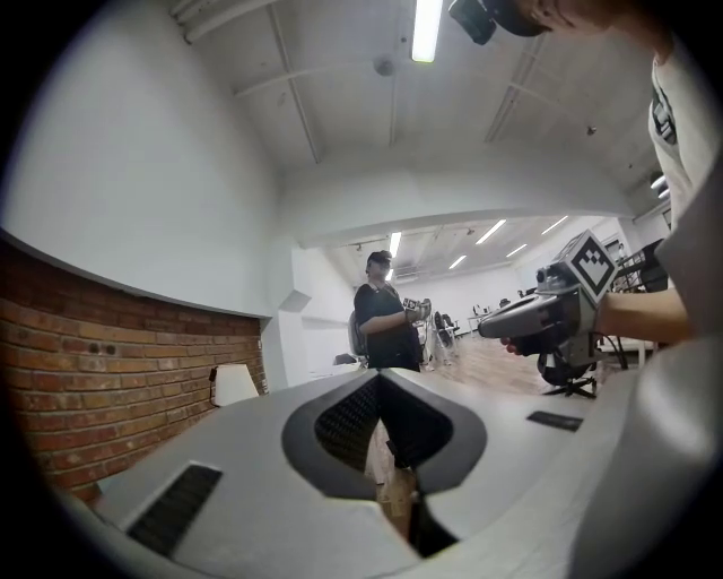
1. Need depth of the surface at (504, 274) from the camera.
15 feet
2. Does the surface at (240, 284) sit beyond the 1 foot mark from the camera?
yes
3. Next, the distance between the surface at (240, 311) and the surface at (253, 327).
1 foot
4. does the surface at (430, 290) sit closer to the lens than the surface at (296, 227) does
no
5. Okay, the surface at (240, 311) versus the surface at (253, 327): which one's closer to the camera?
the surface at (240, 311)
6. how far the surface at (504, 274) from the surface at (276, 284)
20 feet
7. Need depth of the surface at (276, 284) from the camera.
4 feet
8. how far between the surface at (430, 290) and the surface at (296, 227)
13 feet
